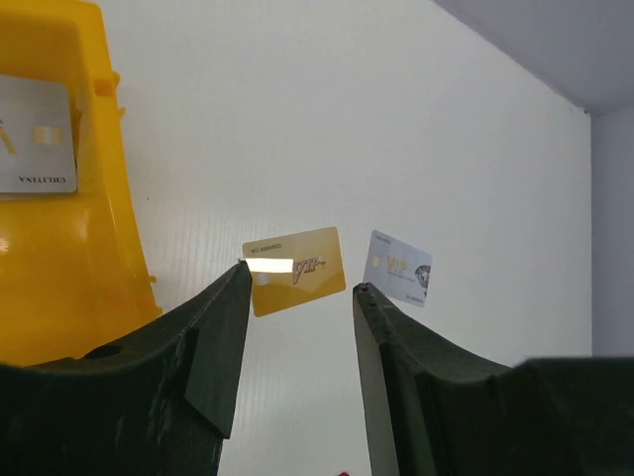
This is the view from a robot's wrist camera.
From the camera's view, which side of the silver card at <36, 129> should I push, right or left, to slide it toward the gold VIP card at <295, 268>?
left
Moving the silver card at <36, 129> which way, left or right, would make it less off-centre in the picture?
right
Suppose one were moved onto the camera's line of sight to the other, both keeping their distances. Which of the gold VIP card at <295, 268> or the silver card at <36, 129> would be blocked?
the gold VIP card
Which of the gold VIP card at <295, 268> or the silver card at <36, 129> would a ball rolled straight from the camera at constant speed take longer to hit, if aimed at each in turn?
the gold VIP card
